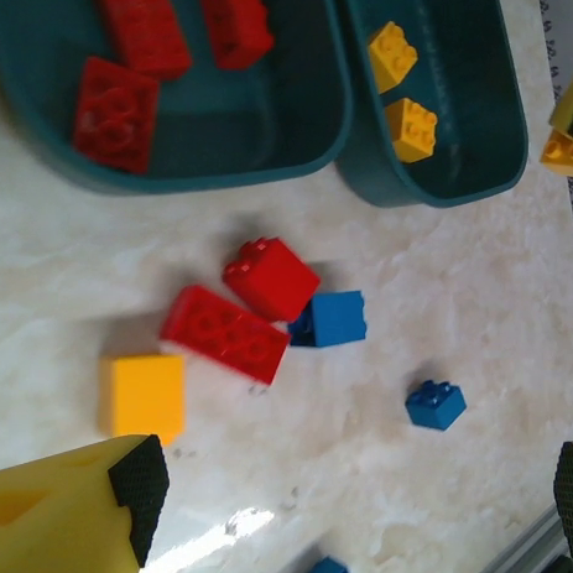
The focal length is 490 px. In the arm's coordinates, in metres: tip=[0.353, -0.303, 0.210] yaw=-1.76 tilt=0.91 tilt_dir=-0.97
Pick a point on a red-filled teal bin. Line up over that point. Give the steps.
Red-filled teal bin: at (292, 133)
Spot straight below the gripper: (113, 399)
Error right in the picture ≈ 0.091 m
Error up in the picture ≈ 0.155 m
Picture right, in the arm's axes = (cos(yaw), sin(yaw)) = (cos(-1.76), sin(-1.76)) = (-0.188, -0.982)
Picture up, in the arm's axes = (-sin(yaw), cos(yaw)) = (0.982, -0.188)
Move = error right × picture right + error up × picture up = 0.091 × (-0.188, -0.982) + 0.155 × (0.982, -0.188) = (0.135, -0.119) m
New position = tip + move = (0.353, -0.303) + (0.135, -0.119) = (0.488, -0.422) m
Length of the move = √(0.135² + (-0.119)²) = 0.180 m
Lined up already (within 0.02 m)? 0.180 ≥ 0.02, so no
